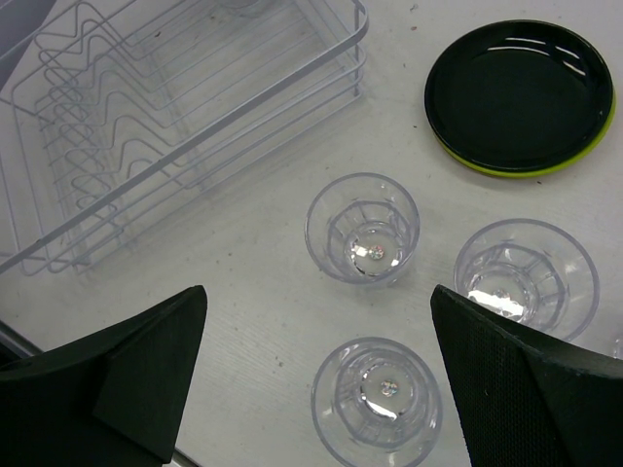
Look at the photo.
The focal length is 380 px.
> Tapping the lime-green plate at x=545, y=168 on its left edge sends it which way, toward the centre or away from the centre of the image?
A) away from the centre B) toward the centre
A)
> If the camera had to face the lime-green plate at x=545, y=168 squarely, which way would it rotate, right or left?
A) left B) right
B)
